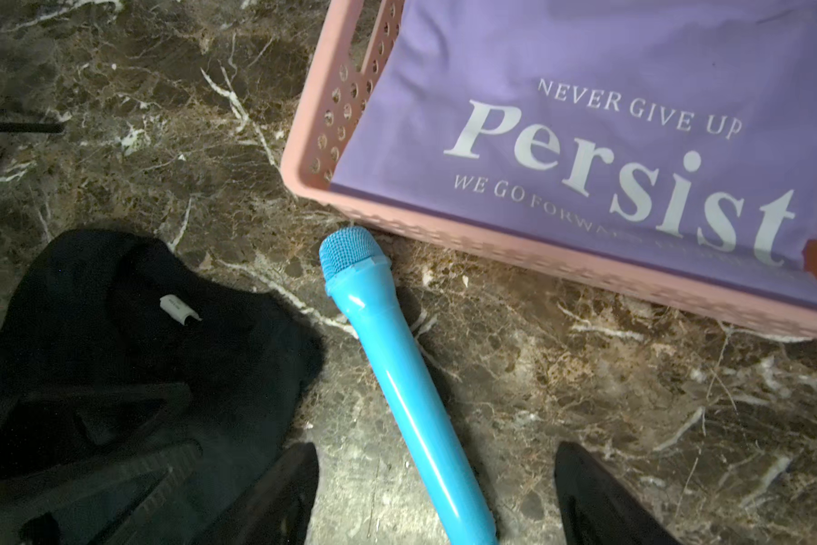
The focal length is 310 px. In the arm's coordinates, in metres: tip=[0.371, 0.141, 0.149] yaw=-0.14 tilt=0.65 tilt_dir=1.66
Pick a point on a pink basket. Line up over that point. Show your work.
Pink basket: at (337, 89)
Going straight down, the gripper lands at: (465, 385)
Error right in the image ≈ -0.072 m
Error up in the image ≈ 0.177 m
Image right, in the arm's axes = (cos(yaw), sin(yaw)) = (cos(-0.14), sin(-0.14)) = (0.990, -0.140)
Image up, in the arm's axes = (-sin(yaw), cos(yaw)) = (0.140, 0.990)
Move = error right × image right + error up × image up = -0.072 × (0.990, -0.140) + 0.177 × (0.140, 0.990) = (-0.046, 0.185) m
Target = tip + move = (0.371, 0.141) + (-0.046, 0.185) = (0.325, 0.326) m
Length of the move = √((-0.046)² + 0.185²) = 0.191 m
Lined up already (within 0.02 m)? 0.191 ≥ 0.02, so no
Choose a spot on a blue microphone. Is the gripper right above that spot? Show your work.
Blue microphone: at (355, 264)
Going straight down, the gripper lands at: (465, 385)
Error right in the image ≈ -0.067 m
Error up in the image ≈ 0.077 m
Image right, in the arm's axes = (cos(yaw), sin(yaw)) = (cos(-0.14), sin(-0.14)) = (0.990, -0.140)
Image up, in the arm's axes = (-sin(yaw), cos(yaw)) = (0.140, 0.990)
Move = error right × image right + error up × image up = -0.067 × (0.990, -0.140) + 0.077 × (0.140, 0.990) = (-0.056, 0.086) m
Target = tip + move = (0.371, 0.141) + (-0.056, 0.086) = (0.315, 0.227) m
Length of the move = √((-0.056)² + 0.086²) = 0.103 m
Lined up (within 0.02 m)? 0.103 ≥ 0.02, so no
